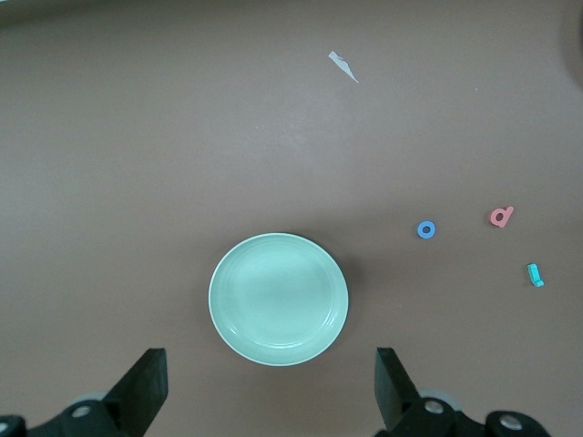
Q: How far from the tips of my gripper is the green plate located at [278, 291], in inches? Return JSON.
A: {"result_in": 14.0}
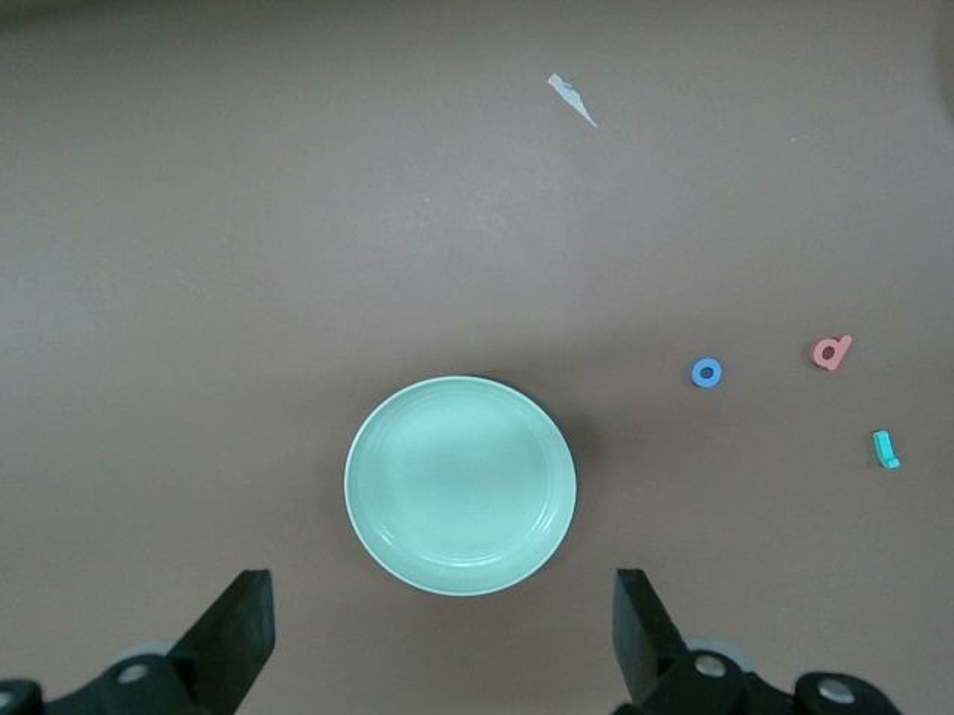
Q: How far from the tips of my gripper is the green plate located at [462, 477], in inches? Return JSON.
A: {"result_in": 13.8}
